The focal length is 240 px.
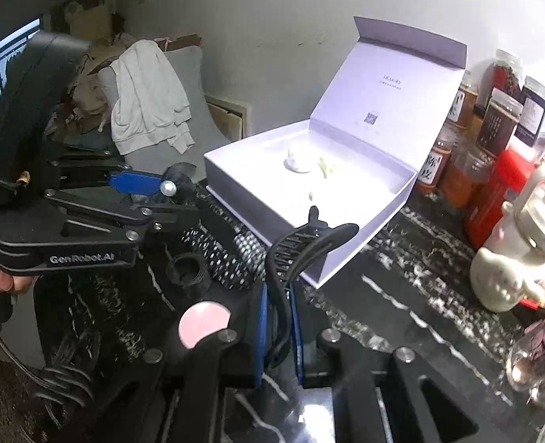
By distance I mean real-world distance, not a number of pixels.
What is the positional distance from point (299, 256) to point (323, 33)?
67.0 centimetres

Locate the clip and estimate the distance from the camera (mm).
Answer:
[298,251], 147 mm

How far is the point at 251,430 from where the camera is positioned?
145mm

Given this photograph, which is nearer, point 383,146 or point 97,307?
point 97,307

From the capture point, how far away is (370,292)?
243mm

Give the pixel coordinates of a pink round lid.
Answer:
[203, 324]

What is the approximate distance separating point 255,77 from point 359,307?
33.84 inches

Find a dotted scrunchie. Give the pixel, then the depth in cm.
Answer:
(215, 257), 24.3 cm

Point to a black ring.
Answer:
[188,268]

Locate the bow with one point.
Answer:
[178, 181]

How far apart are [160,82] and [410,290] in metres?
0.98

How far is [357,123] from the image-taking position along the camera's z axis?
1.217ft

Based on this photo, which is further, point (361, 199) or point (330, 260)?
point (361, 199)

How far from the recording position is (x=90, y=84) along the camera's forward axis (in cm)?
138.3

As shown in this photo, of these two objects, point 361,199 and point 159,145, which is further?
point 159,145

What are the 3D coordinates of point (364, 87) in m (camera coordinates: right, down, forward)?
(0.164, -0.240, 0.365)

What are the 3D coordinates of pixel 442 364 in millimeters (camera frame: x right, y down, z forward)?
(177, 148, 174)

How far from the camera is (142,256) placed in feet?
0.88

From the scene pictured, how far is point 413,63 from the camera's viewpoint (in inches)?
12.15

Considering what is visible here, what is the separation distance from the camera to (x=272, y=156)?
1.362 feet

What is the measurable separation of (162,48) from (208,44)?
0.21 metres

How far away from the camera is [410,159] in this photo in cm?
31.5
